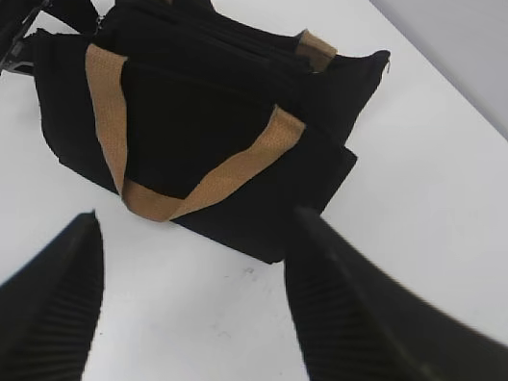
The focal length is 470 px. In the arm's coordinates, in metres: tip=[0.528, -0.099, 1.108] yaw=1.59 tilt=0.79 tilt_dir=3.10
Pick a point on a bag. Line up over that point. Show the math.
Bag: pixel (210, 130)
Spot straight below the gripper: (172, 306)
Gap right in the picture ≈ 0.023 m
Gap up in the picture ≈ 0.111 m
Picture right, in the arm's axes = (cos(yaw), sin(yaw)) = (cos(1.59), sin(1.59)) = (-0.019, 1.000)
Picture up, in the arm's axes = (-sin(yaw), cos(yaw)) = (-1.000, -0.019)
Move = gap right * picture right + gap up * picture up = 0.023 * (-0.019, 1.000) + 0.111 * (-1.000, -0.019) = (-0.111, 0.021) m
New position = tip + move = (0.528, -0.099) + (-0.111, 0.021) = (0.417, -0.078) m
Distance to move = sqrt((-0.111)^2 + 0.021^2) = 0.113 m
Lined up before the move (within 0.02 m)? 0.113 >= 0.02, so no
